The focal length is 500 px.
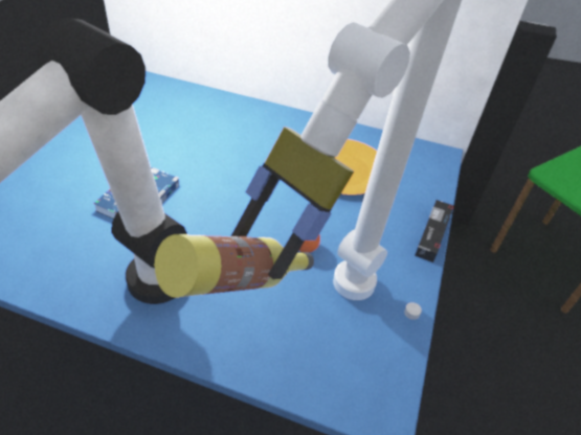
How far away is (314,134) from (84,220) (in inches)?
30.59

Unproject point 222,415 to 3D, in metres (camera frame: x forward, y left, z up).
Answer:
(1.677, 0.231, -0.674)

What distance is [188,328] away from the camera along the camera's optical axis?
3.298 ft

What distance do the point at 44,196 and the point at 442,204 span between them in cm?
101.4

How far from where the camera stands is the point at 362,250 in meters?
1.00

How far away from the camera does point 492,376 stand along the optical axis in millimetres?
1865

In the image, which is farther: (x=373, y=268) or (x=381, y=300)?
(x=381, y=300)

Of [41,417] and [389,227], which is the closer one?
[389,227]

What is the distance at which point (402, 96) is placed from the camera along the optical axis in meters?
0.78

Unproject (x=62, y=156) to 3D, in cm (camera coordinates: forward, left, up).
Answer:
(136.0, 63.4, 17.0)

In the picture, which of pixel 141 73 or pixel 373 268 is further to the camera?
pixel 373 268

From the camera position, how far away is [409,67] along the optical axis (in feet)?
2.46

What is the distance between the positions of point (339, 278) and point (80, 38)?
0.69 m

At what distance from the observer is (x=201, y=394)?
5.653 ft

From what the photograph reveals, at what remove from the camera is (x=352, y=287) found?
1070mm

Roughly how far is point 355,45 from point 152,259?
55.4 cm

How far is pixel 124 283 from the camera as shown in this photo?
1.07 metres
